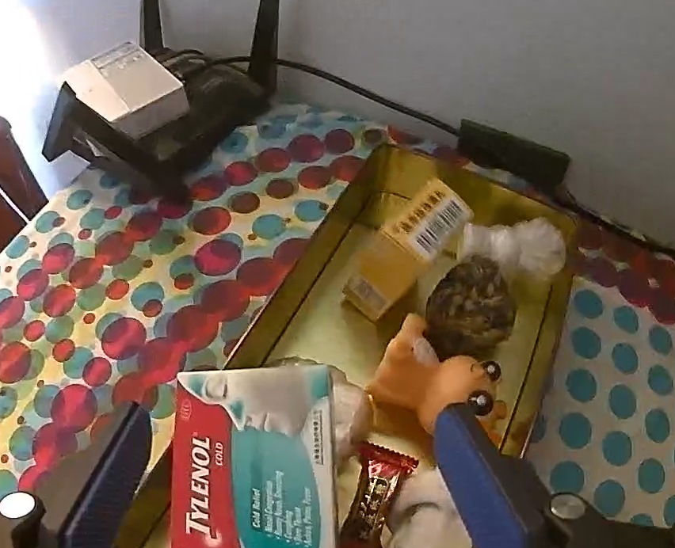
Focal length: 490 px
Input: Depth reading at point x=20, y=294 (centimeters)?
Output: 32.4 centimetres
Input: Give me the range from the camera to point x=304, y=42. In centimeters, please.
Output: 39.5 centimetres
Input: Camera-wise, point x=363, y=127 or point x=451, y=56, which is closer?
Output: Point x=451, y=56
